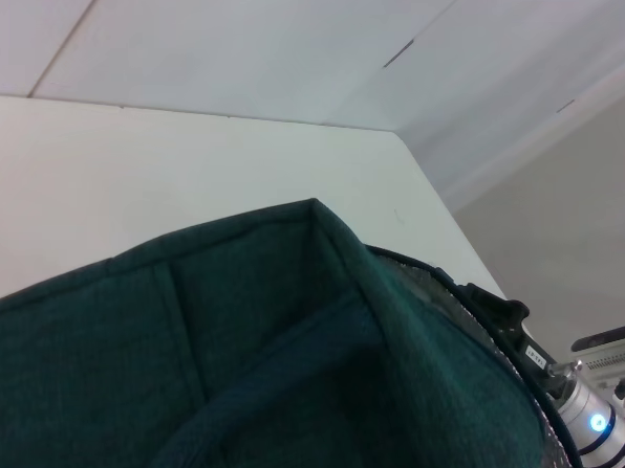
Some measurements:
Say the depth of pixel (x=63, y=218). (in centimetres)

42.8 centimetres.

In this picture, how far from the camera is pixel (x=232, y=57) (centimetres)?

Depth: 54.0 centimetres.

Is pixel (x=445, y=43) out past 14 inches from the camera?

yes

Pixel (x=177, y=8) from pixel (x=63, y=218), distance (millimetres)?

Approximately 167 millimetres.

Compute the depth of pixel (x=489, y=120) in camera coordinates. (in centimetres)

Estimated at 107.9 centimetres.

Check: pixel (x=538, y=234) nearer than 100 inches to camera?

yes

